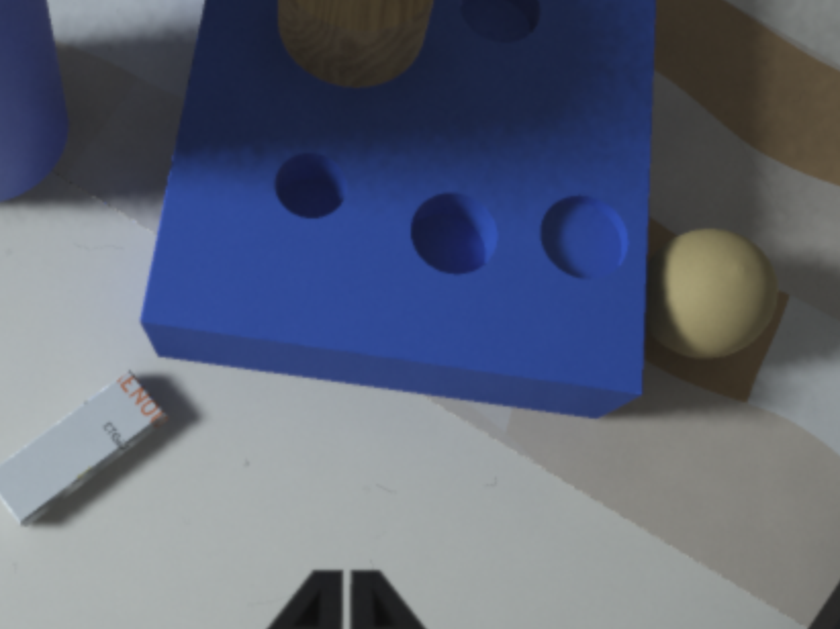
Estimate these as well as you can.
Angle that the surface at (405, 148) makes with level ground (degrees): 0
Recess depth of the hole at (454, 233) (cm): 1.5
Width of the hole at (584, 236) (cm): 2.8
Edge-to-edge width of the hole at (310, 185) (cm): 2.2
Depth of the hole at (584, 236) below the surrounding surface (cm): 0.5
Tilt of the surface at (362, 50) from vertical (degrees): 0
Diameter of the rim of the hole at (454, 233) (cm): 2.7
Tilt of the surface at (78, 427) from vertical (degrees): 90
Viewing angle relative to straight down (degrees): 21
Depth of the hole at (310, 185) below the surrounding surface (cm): 1.7
